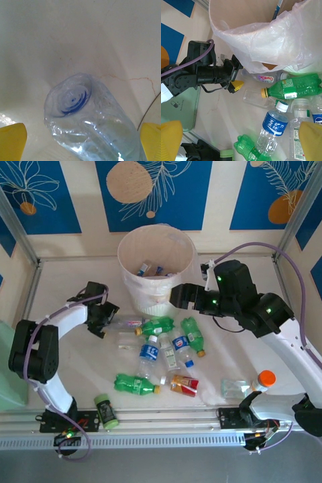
closer: the white bag liner at pixel (289, 37) or the bottles at pixel (274, 125) ... The white bag liner
line length the spot at pixel (184, 29) to the white bag liner at pixel (289, 37) ... 0.724 m
larger camera distance the spot at pixel (161, 110) or the spot at pixel (239, 19) ... The spot at pixel (161, 110)
3D distance between the spot at pixel (272, 17) and the spot at pixel (264, 110) ... 0.304 m
